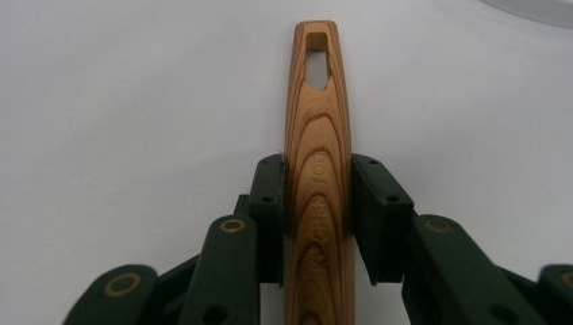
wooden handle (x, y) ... x=318, y=136
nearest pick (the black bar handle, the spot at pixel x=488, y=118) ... not in frame
